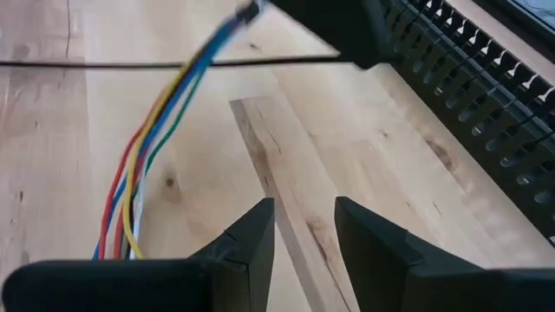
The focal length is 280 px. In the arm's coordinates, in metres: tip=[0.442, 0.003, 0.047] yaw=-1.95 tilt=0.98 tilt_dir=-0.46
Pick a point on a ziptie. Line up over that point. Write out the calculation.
Ziptie: at (130, 66)
Where the gripper would land: (289, 247)
Gap right in the image ≈ -0.118 m
Gap up in the image ≈ 0.127 m
Image right, in the arm's axes = (cos(yaw), sin(yaw)) = (cos(-1.95), sin(-1.95)) = (-0.370, -0.929)
Image up, in the arm's axes = (-sin(yaw), cos(yaw)) = (0.929, -0.370)
Move = gap right × image right + gap up × image up = -0.118 × (-0.370, -0.929) + 0.127 × (0.929, -0.370) = (0.162, 0.063) m
Target = tip + move = (0.442, 0.003) + (0.162, 0.063) = (0.604, 0.066) m
Distance to move = √(0.162² + 0.063²) = 0.174 m
Lined up to begin with (within 0.02 m)? 0.174 ≥ 0.02, so no
